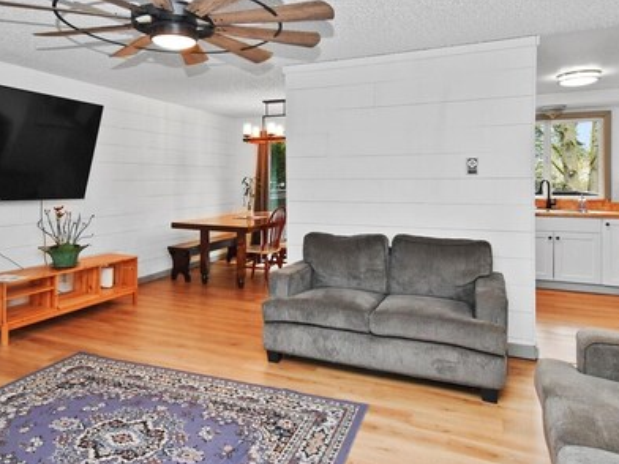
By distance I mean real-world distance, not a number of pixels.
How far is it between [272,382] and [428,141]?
7.58 ft

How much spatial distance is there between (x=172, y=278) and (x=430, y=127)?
153 inches

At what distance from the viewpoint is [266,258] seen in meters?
6.26

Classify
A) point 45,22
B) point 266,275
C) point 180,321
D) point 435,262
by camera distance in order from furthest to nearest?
point 266,275 > point 180,321 > point 435,262 > point 45,22

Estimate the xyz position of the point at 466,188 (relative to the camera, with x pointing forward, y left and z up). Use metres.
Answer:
(4.09, -1.24, 0.35)

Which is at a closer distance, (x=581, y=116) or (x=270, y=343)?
(x=270, y=343)

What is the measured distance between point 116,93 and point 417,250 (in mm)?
3886

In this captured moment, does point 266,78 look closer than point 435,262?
No

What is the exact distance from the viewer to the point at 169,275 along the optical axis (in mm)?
6614

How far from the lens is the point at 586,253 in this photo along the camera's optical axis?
5934 millimetres

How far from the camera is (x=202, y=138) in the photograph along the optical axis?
24.2 ft

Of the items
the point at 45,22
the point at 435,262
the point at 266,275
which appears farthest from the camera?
the point at 266,275

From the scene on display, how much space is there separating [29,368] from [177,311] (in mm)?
1701

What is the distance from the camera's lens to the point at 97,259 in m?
4.95

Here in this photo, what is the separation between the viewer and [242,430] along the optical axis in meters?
2.60

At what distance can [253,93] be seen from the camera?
5913mm

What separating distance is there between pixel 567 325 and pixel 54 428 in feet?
13.9

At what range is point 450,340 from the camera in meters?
3.11

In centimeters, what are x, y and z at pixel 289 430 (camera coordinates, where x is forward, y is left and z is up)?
(262, 11, -105)

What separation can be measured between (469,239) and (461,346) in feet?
3.97

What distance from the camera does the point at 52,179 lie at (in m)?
4.59

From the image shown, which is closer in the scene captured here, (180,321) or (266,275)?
(180,321)

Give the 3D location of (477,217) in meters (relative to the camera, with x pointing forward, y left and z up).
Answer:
(4.08, -1.32, 0.12)
